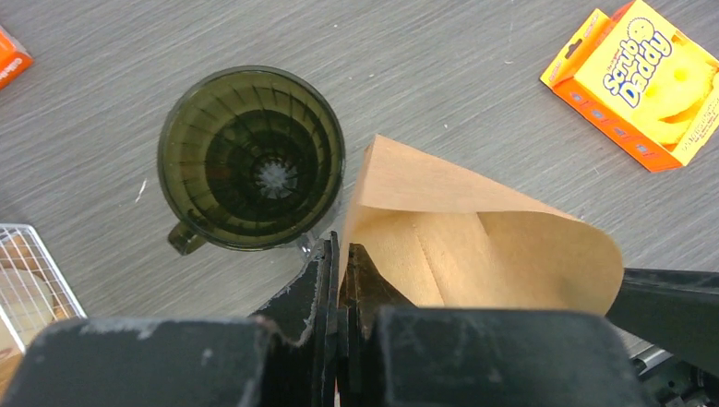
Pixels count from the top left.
<question>Is the spot at 583,17 less than 0.2 m away from where the picture was taken? Answer in JSON.</question>
<answer>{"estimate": false}</answer>
<question>How far away does the spot at 668,238 sit from the point where this was shot? Measure in m. Answer in JSON.</question>
<answer>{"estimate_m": 0.41}</answer>
<question>What's the distance to the spot at 477,130 from the camera position? Measure in m. Answer in JSON.</question>
<answer>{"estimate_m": 0.41}</answer>
<question>How far apart are the spot at 477,130 and the spot at 318,178 in real space, point to point? Measure in m. Answer in JSON.</question>
<answer>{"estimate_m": 0.23}</answer>
<question>I'm checking: the spot at 607,140 further than 1 m from the camera? Answer in JSON.</question>
<answer>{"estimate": false}</answer>
<question>Quick one: the spot at 318,178 or the spot at 4,369, which is farther out from the camera? Answer in JSON.</question>
<answer>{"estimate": "spot at 4,369"}</answer>
